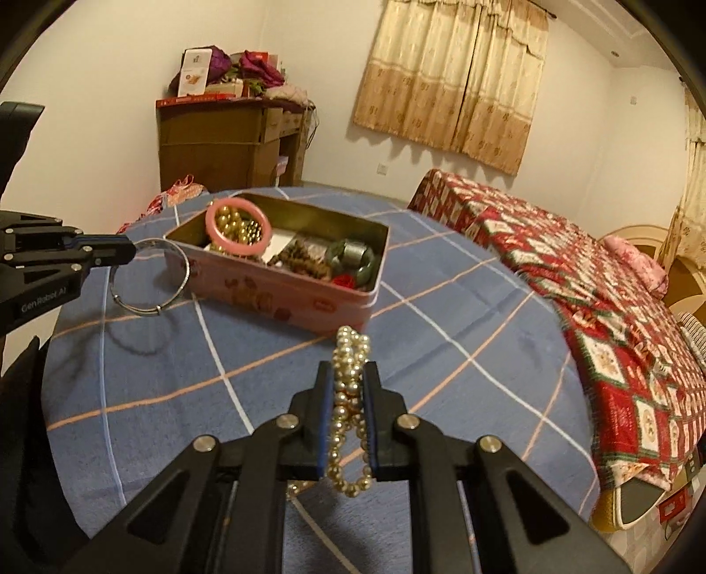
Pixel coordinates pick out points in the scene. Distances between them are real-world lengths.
The distance from the point at <520, 303> to the point at <309, 532> is 34.0 cm.
The distance from the point at <513, 318> to the point at <200, 386> is 32.5 cm.
The distance from the point at <512, 359> to the point at <525, 138> is 253.1 cm.
The point at <525, 138> appears at a camera distance of 167.1 cm.
The z-distance from the camera to the point at <527, 294> is 31.9 cm.
Checking the point at <200, 386> against the point at <520, 303>, the one with less depth is the point at <200, 386>.
